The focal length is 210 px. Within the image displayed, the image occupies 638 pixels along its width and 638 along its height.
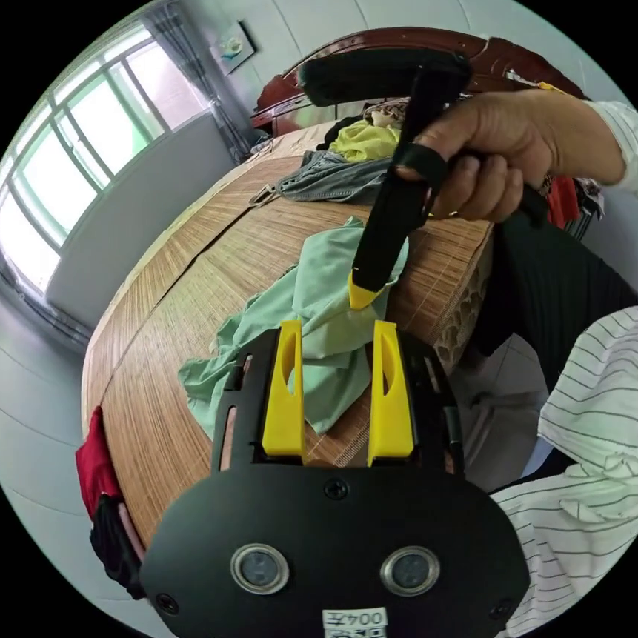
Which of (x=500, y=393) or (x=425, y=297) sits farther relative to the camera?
(x=500, y=393)

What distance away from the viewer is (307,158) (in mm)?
682

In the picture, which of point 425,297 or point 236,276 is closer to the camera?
point 425,297

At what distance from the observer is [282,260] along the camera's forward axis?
51.4cm

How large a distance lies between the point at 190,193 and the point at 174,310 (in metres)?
2.062

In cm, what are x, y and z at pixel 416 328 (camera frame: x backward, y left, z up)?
(-29.9, -14.9, -1.4)

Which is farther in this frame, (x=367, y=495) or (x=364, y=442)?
(x=364, y=442)

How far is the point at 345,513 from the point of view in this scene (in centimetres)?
3.8

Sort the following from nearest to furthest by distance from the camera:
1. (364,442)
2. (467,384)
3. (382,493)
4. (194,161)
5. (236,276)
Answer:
1. (382,493)
2. (364,442)
3. (236,276)
4. (467,384)
5. (194,161)

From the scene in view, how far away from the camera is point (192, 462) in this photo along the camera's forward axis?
12.56 inches

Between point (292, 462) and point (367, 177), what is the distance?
60.0 centimetres

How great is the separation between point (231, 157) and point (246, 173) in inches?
50.27

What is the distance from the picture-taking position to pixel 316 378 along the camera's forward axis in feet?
0.913

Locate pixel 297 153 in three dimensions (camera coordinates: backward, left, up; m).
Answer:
(-1.060, 0.152, 1.023)

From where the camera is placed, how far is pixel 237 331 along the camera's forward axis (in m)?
0.394

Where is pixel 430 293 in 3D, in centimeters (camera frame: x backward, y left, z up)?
(-31.9, -18.6, 4.4)

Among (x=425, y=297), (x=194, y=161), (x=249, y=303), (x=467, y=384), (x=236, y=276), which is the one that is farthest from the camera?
(x=194, y=161)

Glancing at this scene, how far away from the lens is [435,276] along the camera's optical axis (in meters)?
0.333

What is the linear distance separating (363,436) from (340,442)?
34 mm

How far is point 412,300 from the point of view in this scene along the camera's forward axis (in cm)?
32.5

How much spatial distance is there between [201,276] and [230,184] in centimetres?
95.5

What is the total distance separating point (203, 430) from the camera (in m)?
0.347

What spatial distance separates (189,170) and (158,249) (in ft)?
4.351
